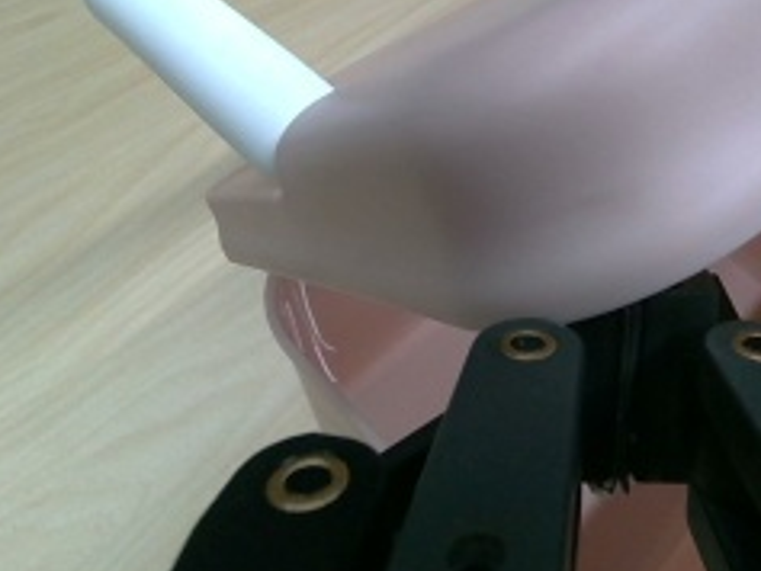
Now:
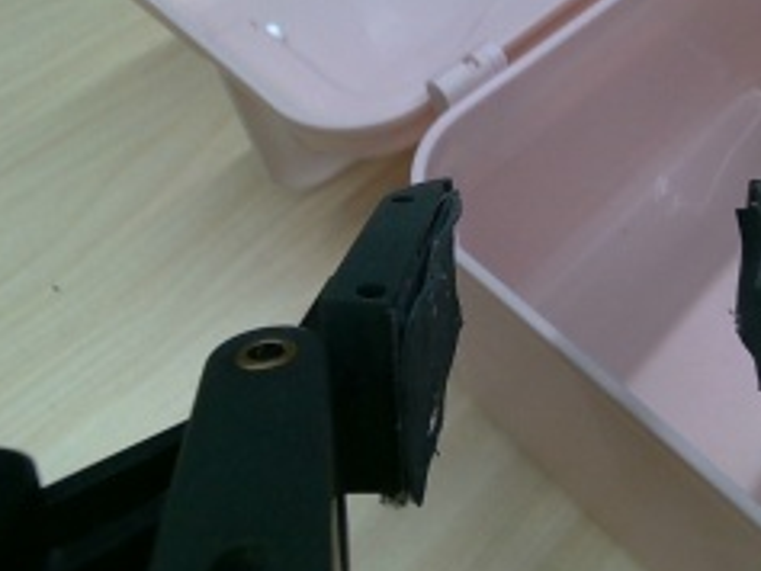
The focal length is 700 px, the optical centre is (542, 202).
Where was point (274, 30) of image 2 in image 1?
hidden
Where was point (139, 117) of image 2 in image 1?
[44, 176]
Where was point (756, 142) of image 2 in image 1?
hidden
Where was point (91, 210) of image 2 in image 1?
out of view
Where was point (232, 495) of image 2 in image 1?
on the gripper
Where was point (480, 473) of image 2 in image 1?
hidden
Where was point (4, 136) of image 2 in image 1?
out of view
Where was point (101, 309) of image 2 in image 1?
out of view
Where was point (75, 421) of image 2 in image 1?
out of view
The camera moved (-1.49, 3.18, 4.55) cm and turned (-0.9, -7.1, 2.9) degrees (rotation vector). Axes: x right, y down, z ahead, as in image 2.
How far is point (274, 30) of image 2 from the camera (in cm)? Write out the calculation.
In image 1: hidden, so can't triangulate
Estimated depth ≈ 21.9 cm
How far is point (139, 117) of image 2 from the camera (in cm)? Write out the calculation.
In image 1: (44, 176)
Lens distortion: small
Without the rotation = (44, 176) rotated by (0.9, 7.1, -2.9) degrees = (164, 189)
Parallax in y = 189 - 117 = 72 px
Pixels from centre = 189 - 202 = -13 px
Depth = (focal length * move down - pixels from centre * move ahead) / parallax = (700 * 3.18 - (-13) * 4.55) / 72 = (2226 - (-59.15)) / 72 = 2285.15 / 72 = 31.7 cm
